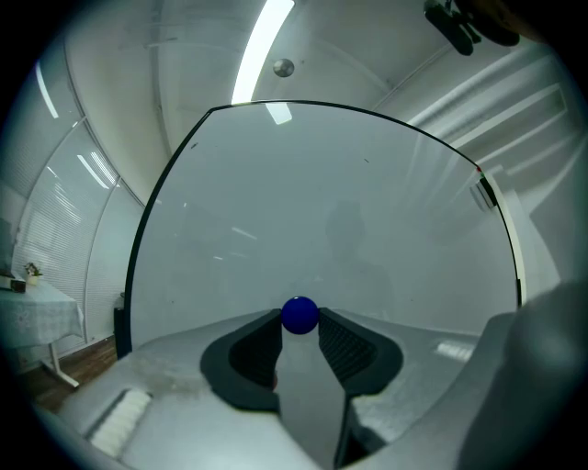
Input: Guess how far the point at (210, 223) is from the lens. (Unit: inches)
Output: 7.0 inches
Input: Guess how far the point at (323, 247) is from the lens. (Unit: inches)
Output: 6.8 inches
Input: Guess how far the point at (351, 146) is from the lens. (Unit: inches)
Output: 9.5 inches
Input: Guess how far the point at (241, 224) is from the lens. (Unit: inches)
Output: 7.0 inches
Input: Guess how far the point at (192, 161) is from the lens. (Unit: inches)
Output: 8.7 inches
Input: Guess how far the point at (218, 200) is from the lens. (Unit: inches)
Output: 7.5 inches
